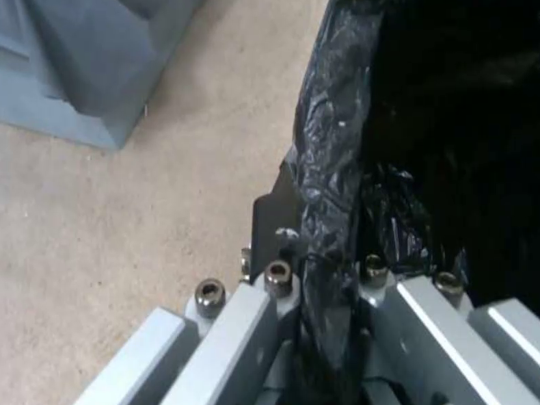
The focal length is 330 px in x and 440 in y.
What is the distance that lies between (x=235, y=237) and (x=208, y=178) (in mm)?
95

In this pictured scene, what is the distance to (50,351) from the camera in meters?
0.44

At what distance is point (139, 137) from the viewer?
23.09 inches

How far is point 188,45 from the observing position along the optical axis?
677 millimetres

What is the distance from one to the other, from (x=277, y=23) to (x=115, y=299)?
1.574ft

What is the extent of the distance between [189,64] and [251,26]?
13.9 centimetres

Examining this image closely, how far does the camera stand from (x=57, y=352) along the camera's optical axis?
442mm

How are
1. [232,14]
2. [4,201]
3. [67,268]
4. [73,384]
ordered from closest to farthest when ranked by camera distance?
[73,384] < [67,268] < [4,201] < [232,14]

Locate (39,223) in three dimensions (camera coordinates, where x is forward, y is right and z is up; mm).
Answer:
(534, -376, -26)

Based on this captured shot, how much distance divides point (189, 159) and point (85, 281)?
207mm

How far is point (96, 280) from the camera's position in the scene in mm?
479

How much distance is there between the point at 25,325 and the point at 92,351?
0.381 feet

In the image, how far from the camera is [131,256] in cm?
48.8

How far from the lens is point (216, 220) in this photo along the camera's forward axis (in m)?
0.50

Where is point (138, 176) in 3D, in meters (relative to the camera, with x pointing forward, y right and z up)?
(0.550, -0.219, 0.032)

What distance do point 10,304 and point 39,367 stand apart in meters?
0.10

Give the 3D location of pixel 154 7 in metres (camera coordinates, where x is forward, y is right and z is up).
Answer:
(0.509, -0.178, 0.226)

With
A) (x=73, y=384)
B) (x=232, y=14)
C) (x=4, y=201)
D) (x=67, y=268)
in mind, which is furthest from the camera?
(x=232, y=14)

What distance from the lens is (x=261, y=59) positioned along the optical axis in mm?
630

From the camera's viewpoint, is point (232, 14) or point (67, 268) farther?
point (232, 14)

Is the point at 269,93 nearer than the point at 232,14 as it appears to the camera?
Yes

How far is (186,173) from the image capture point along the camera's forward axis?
54.0cm

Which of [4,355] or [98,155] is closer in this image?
[4,355]
